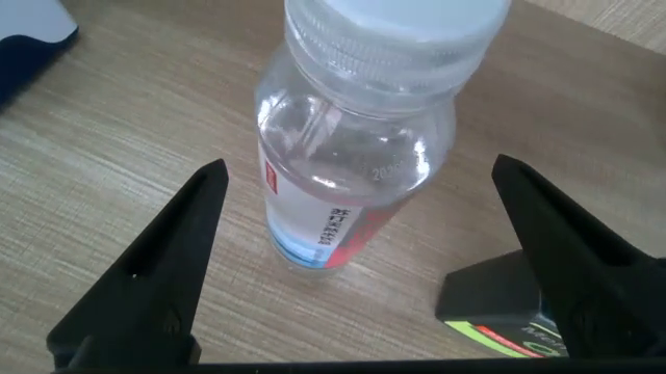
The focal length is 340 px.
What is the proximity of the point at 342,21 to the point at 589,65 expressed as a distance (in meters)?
0.391

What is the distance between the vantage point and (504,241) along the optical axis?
262 mm

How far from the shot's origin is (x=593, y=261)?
7.6 cm

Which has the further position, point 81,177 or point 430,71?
point 81,177

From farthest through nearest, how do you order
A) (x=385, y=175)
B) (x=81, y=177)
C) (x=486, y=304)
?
1. (x=81, y=177)
2. (x=486, y=304)
3. (x=385, y=175)

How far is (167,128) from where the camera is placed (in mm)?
253

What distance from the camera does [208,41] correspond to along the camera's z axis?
0.288 m

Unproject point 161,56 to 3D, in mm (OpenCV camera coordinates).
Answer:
(-139, -105, 276)

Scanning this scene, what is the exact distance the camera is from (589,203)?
28.9cm

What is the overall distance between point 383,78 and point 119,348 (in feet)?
0.237

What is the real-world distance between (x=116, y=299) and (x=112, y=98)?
0.240 meters

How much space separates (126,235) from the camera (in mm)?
220

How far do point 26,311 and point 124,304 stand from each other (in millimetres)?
191

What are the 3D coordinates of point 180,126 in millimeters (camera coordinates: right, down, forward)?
(-114, -45, 255)

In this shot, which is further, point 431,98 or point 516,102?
point 516,102

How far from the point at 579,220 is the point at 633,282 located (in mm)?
19

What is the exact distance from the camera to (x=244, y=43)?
292mm

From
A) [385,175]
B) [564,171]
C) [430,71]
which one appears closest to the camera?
[430,71]

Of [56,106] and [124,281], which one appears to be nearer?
[124,281]

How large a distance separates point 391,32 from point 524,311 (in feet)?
0.457

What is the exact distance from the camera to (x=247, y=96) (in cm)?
27.3

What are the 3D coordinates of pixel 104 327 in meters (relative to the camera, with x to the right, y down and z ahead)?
(-0.043, 0.027, 0.064)

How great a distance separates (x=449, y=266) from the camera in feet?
0.813
